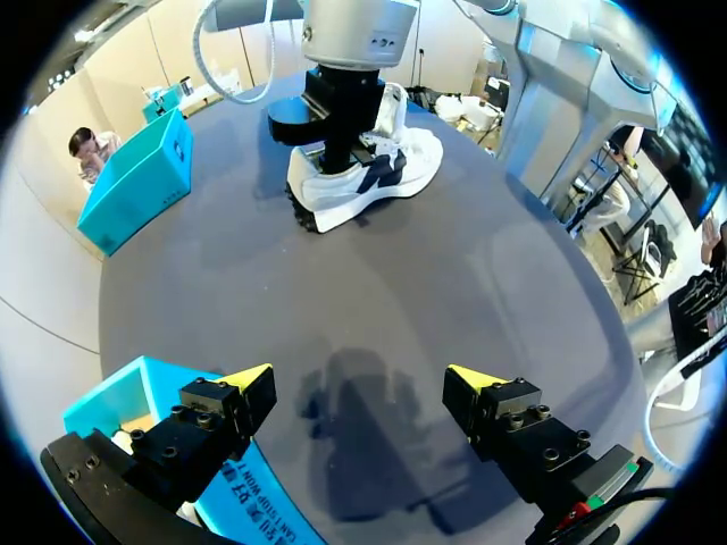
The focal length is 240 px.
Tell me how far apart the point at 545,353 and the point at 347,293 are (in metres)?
0.301

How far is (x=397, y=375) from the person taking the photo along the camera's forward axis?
25.9cm

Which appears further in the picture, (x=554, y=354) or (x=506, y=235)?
(x=506, y=235)

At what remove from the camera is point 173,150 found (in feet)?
1.144

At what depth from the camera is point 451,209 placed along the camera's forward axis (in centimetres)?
36.7

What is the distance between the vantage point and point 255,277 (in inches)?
12.45

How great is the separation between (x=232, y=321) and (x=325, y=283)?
14.0cm

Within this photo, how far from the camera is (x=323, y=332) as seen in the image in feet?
0.927

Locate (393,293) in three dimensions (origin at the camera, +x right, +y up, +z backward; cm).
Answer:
(4.1, -2.0, -30.4)

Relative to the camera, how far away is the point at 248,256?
33.3 centimetres

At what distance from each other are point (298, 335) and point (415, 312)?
0.147 meters

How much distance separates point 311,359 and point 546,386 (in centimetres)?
32.6

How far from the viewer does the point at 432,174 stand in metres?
0.374

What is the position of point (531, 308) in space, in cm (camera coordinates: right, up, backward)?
(25.0, -4.5, -28.9)

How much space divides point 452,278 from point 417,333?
93mm

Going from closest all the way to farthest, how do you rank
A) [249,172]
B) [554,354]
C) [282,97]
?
[554,354], [249,172], [282,97]

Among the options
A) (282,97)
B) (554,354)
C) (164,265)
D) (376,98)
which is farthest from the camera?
(282,97)

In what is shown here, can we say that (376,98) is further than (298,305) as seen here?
No

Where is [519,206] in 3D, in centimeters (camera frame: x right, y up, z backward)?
(30.6, 13.9, -37.6)

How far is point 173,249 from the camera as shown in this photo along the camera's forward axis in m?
0.345

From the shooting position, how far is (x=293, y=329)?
28.4 centimetres

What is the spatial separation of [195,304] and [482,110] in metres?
2.559

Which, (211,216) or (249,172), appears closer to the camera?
(211,216)
